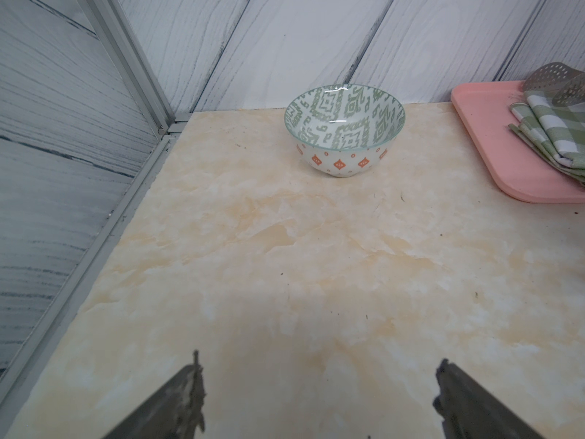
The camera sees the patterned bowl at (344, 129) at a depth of 33.1 cm.
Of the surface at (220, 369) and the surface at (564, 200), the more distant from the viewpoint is the surface at (564, 200).
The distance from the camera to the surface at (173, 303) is 20.8 cm.
